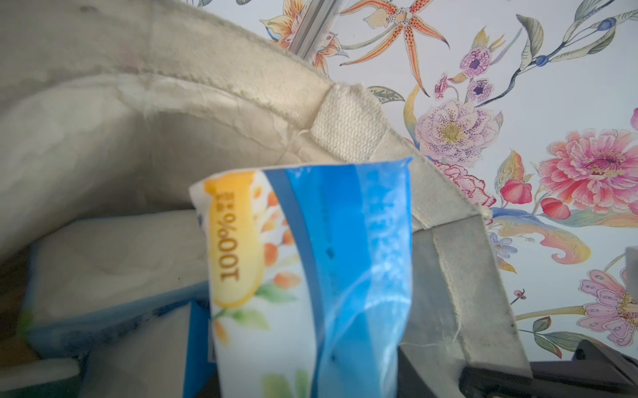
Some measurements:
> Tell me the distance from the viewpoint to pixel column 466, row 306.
Roughly 5.2in.
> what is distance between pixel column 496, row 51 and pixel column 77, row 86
18.0in or so.
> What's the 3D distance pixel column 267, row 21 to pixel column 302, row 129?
I get 15.9in.
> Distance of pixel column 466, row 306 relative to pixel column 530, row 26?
About 14.9in apart.
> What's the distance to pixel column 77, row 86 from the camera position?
Pixel column 77, row 86 sits about 3.0in away.
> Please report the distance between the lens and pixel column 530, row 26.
11.8in from the camera.
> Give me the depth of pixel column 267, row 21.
15.9in, roughly.
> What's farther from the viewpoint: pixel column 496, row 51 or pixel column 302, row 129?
Pixel column 496, row 51 is further away.
